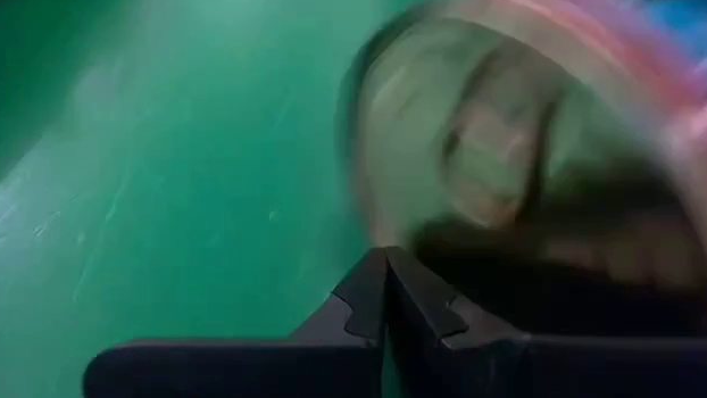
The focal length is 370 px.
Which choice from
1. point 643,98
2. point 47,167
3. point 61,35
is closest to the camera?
point 643,98

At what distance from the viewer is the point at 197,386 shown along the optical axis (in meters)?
0.035

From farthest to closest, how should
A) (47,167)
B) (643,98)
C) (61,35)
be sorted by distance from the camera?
(61,35) → (47,167) → (643,98)

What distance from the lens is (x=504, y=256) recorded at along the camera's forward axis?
11.2cm

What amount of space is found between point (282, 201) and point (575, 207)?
9.0 cm

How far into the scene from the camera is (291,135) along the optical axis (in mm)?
140

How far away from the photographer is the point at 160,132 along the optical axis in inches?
5.41

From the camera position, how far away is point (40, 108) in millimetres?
139

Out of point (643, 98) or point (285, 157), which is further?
point (285, 157)

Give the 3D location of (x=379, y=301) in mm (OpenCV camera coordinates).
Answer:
(5, 20, 71)

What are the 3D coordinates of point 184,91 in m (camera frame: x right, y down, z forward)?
(-0.069, -0.044, 0.149)

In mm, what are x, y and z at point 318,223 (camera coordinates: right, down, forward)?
(-11, 8, 121)

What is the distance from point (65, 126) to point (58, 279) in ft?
0.201

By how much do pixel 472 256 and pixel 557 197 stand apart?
30 millimetres

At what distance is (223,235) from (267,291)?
0.080 feet

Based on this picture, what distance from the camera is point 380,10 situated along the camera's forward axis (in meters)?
0.184

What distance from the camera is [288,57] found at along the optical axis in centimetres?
16.3

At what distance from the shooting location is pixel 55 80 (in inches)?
5.79

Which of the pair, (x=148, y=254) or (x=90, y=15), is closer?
(x=148, y=254)

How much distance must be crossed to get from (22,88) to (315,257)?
5.39 inches

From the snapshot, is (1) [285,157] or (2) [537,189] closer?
(2) [537,189]

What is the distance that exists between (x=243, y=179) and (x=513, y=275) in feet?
0.307

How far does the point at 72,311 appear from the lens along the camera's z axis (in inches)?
4.07
